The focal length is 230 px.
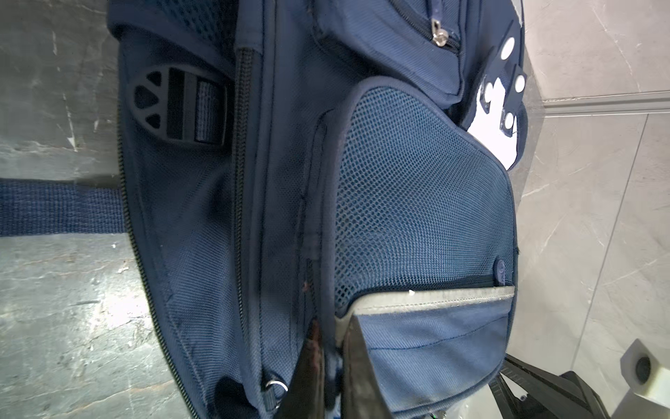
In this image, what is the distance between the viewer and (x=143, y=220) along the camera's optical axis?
0.333ft

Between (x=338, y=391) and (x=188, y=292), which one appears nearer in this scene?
(x=338, y=391)

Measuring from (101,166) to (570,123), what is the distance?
938 mm

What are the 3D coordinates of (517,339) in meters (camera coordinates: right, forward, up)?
(0.510, 0.653, -0.362)

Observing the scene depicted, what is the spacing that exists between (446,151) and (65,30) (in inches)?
7.63

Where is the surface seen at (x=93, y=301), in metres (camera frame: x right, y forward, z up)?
(-0.135, 0.131, -0.053)

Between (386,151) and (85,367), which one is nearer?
(386,151)

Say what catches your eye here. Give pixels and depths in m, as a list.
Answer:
- dark woven strap [61, 207]: 0.117 m
- large navy-blue fabric student bag [417, 199]: 0.115 m

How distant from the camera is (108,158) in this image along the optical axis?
124 mm

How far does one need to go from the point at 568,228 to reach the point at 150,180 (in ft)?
2.843

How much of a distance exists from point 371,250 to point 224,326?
0.087 m

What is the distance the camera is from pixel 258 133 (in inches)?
3.49

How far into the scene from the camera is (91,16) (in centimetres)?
11.1

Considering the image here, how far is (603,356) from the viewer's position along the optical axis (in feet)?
1.777

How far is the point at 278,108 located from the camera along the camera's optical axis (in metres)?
0.090

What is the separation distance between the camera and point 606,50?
0.459 m

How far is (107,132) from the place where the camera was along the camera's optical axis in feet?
0.400

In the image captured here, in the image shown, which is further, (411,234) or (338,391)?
(411,234)
